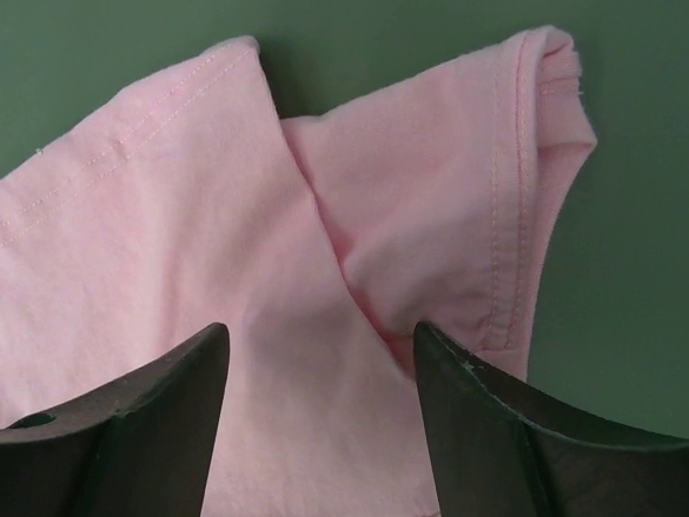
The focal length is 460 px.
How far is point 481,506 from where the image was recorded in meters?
0.086

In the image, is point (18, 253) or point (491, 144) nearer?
point (491, 144)

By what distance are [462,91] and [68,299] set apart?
164 millimetres

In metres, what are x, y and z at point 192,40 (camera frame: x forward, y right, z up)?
(0.161, -0.053, 0.077)

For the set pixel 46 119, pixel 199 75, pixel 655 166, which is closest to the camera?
pixel 655 166

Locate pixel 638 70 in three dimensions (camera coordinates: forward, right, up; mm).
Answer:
(130, 82, 52)

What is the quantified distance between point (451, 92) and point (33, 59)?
0.532 feet

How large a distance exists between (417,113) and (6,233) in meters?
0.167

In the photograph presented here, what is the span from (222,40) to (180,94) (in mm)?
24

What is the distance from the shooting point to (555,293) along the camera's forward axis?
14.0cm

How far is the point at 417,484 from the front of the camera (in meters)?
0.149

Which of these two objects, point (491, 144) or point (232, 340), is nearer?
point (491, 144)

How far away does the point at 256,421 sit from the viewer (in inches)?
6.51

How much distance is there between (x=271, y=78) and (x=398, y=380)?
11.0cm

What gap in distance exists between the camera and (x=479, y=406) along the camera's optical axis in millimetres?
87

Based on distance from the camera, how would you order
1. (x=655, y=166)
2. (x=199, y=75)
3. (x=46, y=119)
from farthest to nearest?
(x=46, y=119), (x=199, y=75), (x=655, y=166)

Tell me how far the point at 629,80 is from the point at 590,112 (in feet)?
0.041

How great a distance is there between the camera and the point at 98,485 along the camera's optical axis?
0.062m

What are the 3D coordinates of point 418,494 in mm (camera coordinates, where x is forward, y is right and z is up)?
(149, 24, -77)

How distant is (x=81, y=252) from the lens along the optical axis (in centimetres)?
17.7

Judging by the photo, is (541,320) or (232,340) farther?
(232,340)

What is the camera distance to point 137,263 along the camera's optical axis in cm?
17.2

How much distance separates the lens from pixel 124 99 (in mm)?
162
